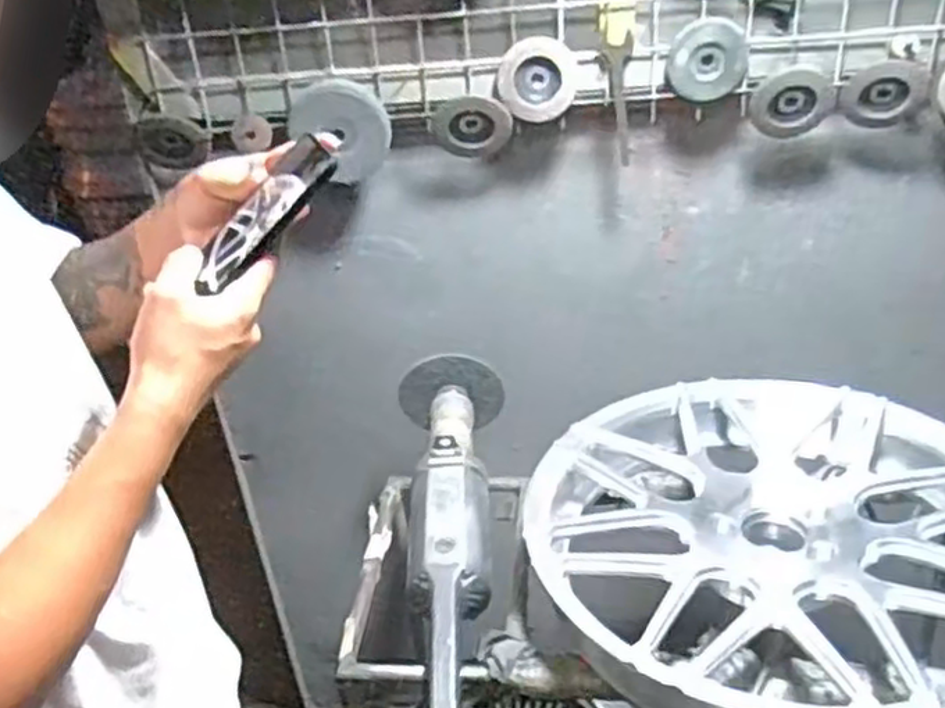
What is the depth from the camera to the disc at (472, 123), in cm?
105.5
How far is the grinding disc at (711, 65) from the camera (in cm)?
100.2
